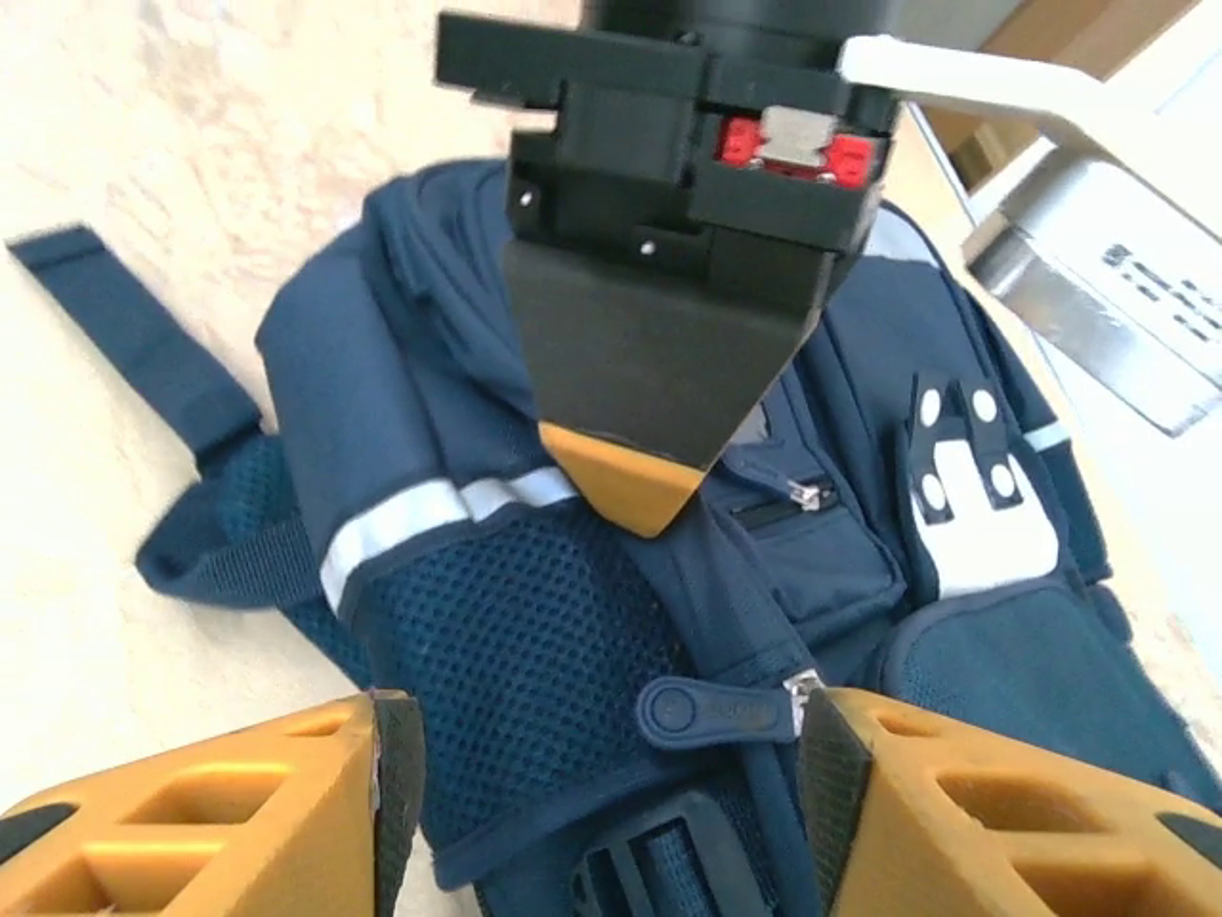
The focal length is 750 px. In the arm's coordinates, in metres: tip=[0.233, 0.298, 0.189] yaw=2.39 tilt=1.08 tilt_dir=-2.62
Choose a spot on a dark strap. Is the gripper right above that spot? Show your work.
Dark strap: pixel (128, 325)
Where the gripper would land: (430, 790)
Gap right in the picture ≈ -0.100 m
Gap up in the picture ≈ 0.149 m
Picture right, in the arm's axes = (cos(yaw), sin(yaw)) = (cos(2.39), sin(2.39)) = (-0.731, 0.683)
Picture up, in the arm's axes = (-sin(yaw), cos(yaw)) = (-0.683, -0.731)
Move = gap right · picture right + gap up · picture up = -0.100 · (-0.731, 0.683) + 0.149 · (-0.683, -0.731) = (-0.029, -0.177) m
Target = tip + move = (0.233, 0.298) + (-0.029, -0.177) = (0.204, 0.121) m
Distance to move = √((-0.029)² + (-0.177)²) = 0.179 m
Lined up (within 0.02 m)? 0.179 ≥ 0.02, so no
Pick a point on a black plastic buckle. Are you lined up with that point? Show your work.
Black plastic buckle: pixel (617, 879)
Where the gripper would land: (430, 790)
Gap right in the picture ≈ 0.041 m
Gap up in the picture ≈ -0.015 m
Picture right, in the arm's axes = (cos(yaw), sin(yaw)) = (cos(2.39), sin(2.39)) = (-0.731, 0.683)
Picture up, in the arm's axes = (-sin(yaw), cos(yaw)) = (-0.683, -0.731)
Move = gap right · picture right + gap up · picture up = 0.041 · (-0.731, 0.683) + (-0.015) · (-0.683, -0.731) = (-0.020, 0.039) m
Target = tip + move = (0.233, 0.298) + (-0.020, 0.039) = (0.213, 0.337) m
Distance to move = √((-0.020)² + 0.039²) = 0.044 m
Lined up (within 0.02 m)? 0.044 ≥ 0.02, so no
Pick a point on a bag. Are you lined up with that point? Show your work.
Bag: pixel (888, 535)
Where the gripper would land: (430, 790)
Gap right in the picture ≈ 0.162 m
Gap up in the picture ≈ 0.098 m
Picture right, in the arm's axes = (cos(yaw), sin(yaw)) = (cos(2.39), sin(2.39)) = (-0.731, 0.683)
Picture up, in the arm's axes = (-sin(yaw), cos(yaw)) = (-0.683, -0.731)
Move = gap right · picture right + gap up · picture up = 0.162 · (-0.731, 0.683) + 0.098 · (-0.683, -0.731) = (-0.185, 0.039) m
Target = tip + move = (0.233, 0.298) + (-0.185, 0.039) = (0.048, 0.337) m
Distance to move = √((-0.185)² + 0.039²) = 0.189 m
Lined up (within 0.02 m)? 0.189 ≥ 0.02, so no
